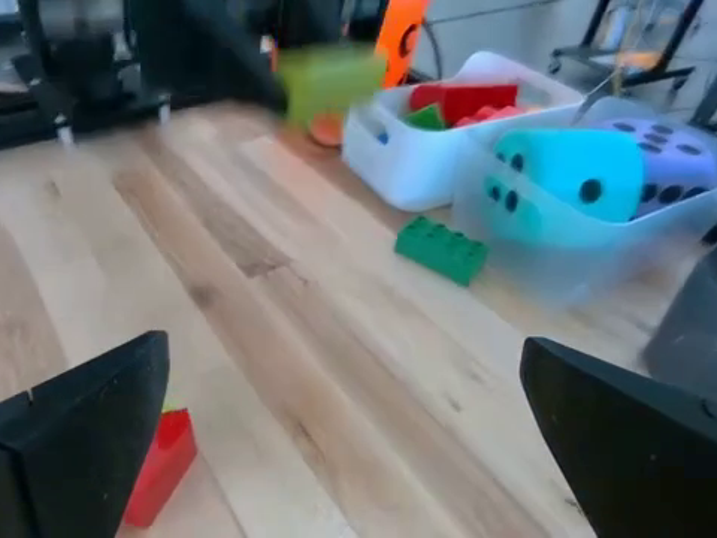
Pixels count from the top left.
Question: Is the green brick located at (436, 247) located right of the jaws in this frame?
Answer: Yes

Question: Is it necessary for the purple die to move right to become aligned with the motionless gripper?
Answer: No

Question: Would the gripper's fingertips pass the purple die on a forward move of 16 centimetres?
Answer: No

